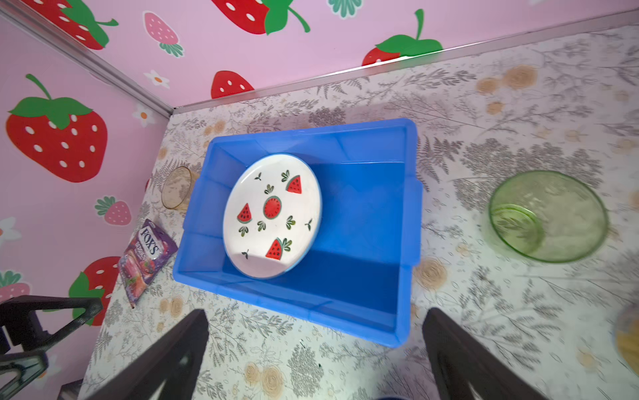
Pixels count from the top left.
Q1. remaining fingertip advance to the pale floral plate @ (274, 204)?
(A) 1210 millimetres (B) 289 millimetres (C) 592 millimetres (D) 141 millimetres
A1. B

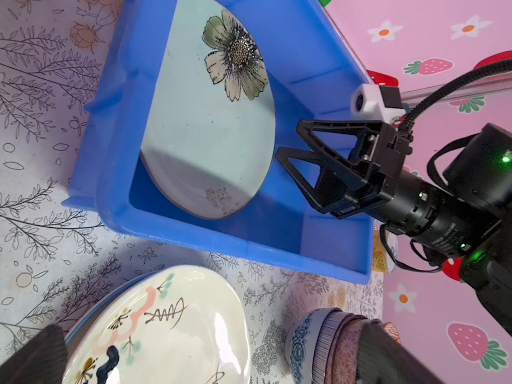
Q2. remaining fingertip advance to the white painted plate @ (210, 128)?
(A) 219 millimetres (B) 938 millimetres (C) 453 millimetres (D) 105 millimetres
A2. A

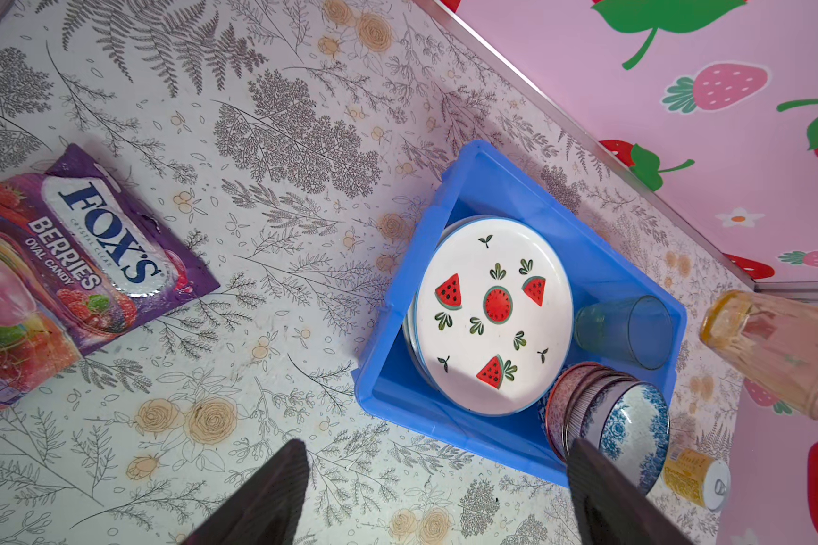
Q3. remaining fingertip advance to the blue plastic bin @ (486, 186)?
(A) 283 millimetres (B) 450 millimetres (C) 112 millimetres (D) 178 millimetres
A3. A

